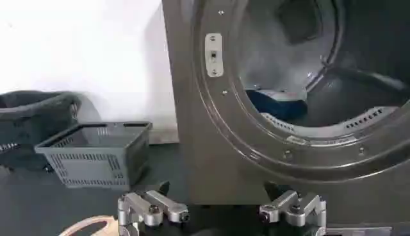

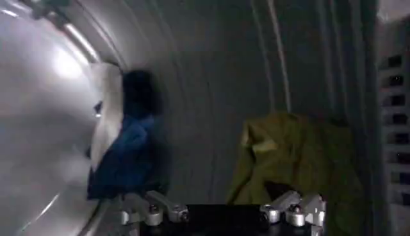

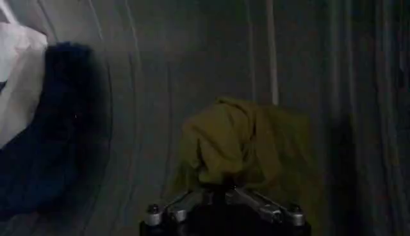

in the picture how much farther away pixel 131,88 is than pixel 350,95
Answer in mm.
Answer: About 69 millimetres.
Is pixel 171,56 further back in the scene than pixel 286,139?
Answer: Yes.
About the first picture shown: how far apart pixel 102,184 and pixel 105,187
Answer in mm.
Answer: About 9 millimetres.
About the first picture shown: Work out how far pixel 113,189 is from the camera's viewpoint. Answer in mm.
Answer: About 474 millimetres.
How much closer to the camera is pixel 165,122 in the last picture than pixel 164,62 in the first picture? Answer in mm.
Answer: 361 millimetres.
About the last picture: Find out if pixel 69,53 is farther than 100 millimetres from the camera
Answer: Yes.
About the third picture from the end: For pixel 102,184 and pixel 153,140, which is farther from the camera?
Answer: Pixel 153,140.
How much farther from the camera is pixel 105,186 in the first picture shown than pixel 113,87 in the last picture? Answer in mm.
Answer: 231 millimetres.
